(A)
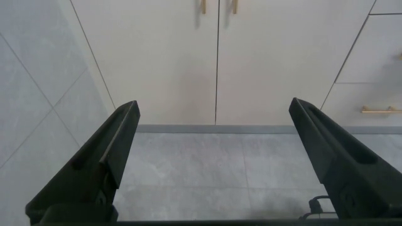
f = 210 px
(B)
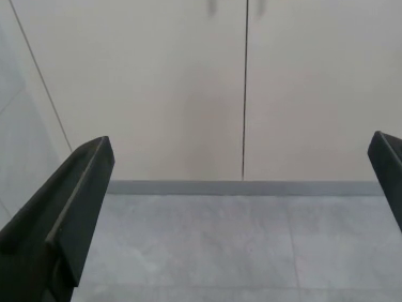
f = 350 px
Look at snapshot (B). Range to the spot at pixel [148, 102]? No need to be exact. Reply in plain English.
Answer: The camera is 73cm from the spot at pixel [148, 102].
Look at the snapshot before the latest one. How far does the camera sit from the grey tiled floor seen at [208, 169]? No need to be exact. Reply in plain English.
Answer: The grey tiled floor seen at [208, 169] sits about 86cm away.
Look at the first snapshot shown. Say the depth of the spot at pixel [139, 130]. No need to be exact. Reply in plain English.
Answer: 101cm or so.
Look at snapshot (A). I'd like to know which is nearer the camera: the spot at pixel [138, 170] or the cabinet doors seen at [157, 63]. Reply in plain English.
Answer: The cabinet doors seen at [157, 63].
